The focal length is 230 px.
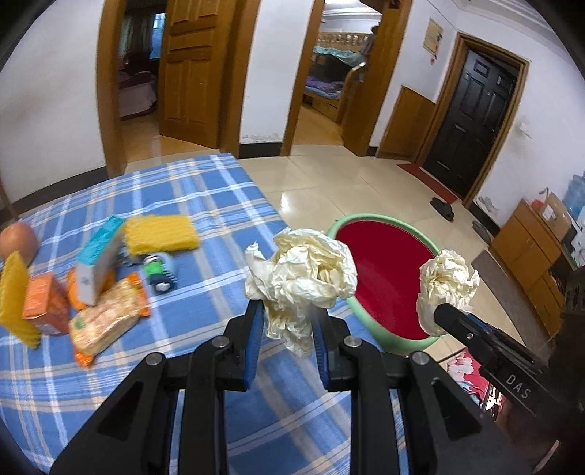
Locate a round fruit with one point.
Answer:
(18, 239)

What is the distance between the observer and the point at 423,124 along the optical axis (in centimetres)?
209.9

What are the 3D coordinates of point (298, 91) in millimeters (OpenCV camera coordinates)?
(60, -1099, 1373)

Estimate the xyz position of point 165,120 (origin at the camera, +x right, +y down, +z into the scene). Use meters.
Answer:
(-1.185, -1.162, 1.671)

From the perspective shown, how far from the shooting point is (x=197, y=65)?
1.225 meters

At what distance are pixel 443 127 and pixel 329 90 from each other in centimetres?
215.8

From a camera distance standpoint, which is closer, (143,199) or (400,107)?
(143,199)

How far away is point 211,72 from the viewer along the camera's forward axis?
123.2 centimetres

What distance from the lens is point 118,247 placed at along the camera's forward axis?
185 mm

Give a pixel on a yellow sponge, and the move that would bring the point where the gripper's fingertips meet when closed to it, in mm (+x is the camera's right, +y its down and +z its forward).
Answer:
(161, 230), offset (-140, -48, 87)

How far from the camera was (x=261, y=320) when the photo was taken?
0.104m

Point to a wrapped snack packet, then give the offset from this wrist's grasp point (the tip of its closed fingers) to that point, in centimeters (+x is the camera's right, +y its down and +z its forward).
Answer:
[106, 321], offset (-16.0, 3.5, 0.8)

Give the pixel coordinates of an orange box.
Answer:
[44, 308]

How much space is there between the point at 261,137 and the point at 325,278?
167.1cm

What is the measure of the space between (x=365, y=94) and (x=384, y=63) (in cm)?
40.6

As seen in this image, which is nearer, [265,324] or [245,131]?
[265,324]

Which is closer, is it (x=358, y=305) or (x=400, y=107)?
(x=358, y=305)

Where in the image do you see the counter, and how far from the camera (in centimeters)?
(219, 190), 32.3 centimeters

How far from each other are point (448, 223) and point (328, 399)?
1.983 m

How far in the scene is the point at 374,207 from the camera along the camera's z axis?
4.811 ft

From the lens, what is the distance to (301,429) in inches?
5.23

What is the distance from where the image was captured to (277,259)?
0.363 feet

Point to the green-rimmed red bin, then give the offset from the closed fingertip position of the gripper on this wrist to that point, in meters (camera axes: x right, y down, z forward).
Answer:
(388, 274), offset (0.208, 0.033, 0.311)
